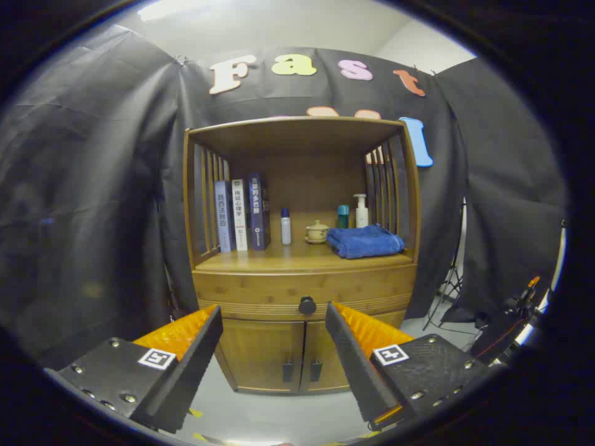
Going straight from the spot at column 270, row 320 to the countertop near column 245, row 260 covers 0.187 meters.
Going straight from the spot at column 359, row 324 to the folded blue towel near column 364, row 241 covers 0.400 meters.
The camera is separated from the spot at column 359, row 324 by 0.105 meters.
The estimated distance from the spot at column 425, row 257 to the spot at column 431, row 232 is 0.149 meters.
